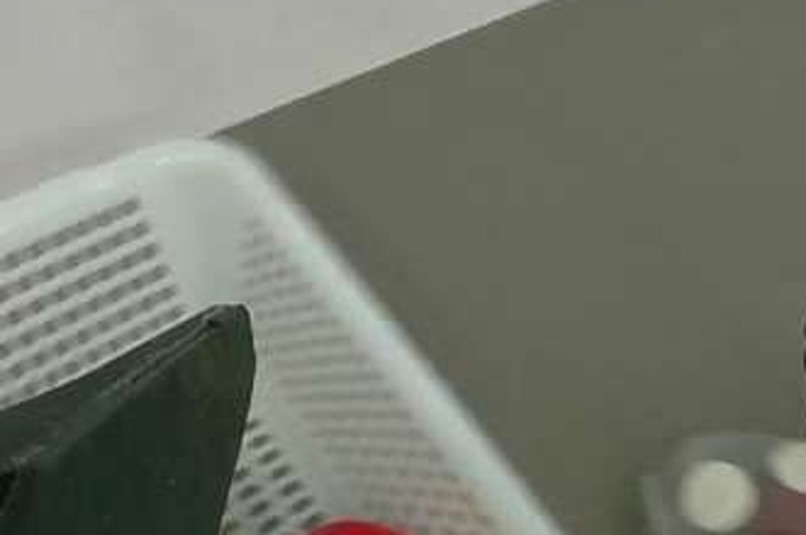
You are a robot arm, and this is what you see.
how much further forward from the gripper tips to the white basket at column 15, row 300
14.4 cm
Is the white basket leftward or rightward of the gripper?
left
